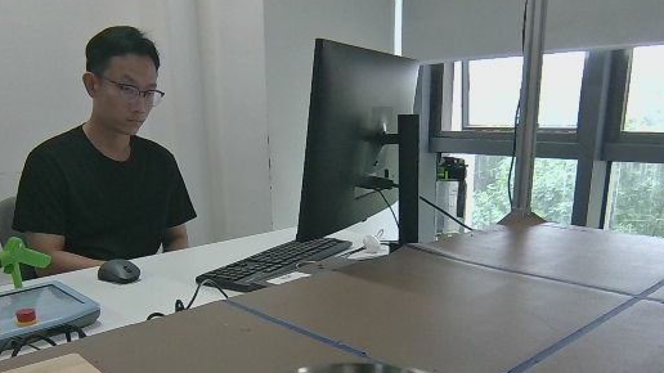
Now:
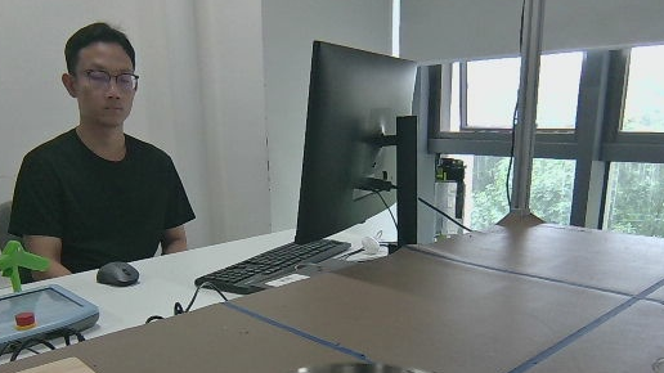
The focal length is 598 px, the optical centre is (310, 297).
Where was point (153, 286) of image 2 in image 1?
[154, 283]
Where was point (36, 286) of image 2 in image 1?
[38, 282]
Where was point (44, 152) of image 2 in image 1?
[49, 150]
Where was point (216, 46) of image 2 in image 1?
[218, 44]
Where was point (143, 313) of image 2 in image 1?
[144, 310]
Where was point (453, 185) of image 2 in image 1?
[455, 184]
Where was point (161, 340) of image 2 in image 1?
[162, 337]
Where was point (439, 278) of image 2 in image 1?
[440, 277]
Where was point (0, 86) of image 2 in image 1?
[2, 83]
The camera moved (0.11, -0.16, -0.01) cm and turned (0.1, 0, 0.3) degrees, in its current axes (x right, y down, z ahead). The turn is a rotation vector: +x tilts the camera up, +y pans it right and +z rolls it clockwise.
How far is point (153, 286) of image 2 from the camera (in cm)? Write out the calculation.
Same point in image 1: (154, 283)
Lens distortion: small
Corrected for the turn = (154, 283) rotated by (-0.1, 0, -0.3) degrees = (154, 285)
Disparity in x = 154 − 153 = 1 px, too small to triangulate
Depth by eye ≈ 125.3 cm
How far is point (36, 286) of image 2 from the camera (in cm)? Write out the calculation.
Same point in image 1: (38, 282)
Lens distortion: small
Corrected for the turn = (38, 282) rotated by (-0.1, 0, -0.3) degrees = (38, 284)
Disparity in x = 38 − 36 = 2 px, too small to triangulate
Depth by eye ≈ 120.0 cm
